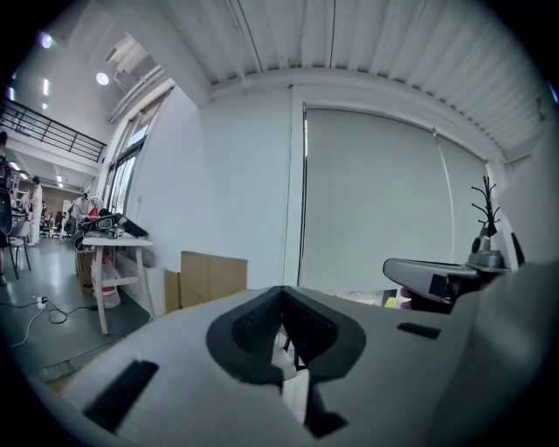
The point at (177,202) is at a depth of 1.10m.
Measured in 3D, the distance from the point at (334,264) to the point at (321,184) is 0.69m.
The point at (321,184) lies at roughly 1.08m from the camera.
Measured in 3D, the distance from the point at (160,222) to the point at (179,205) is 0.35m.
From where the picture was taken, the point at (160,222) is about 1.12m away.
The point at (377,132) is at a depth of 1.01m.
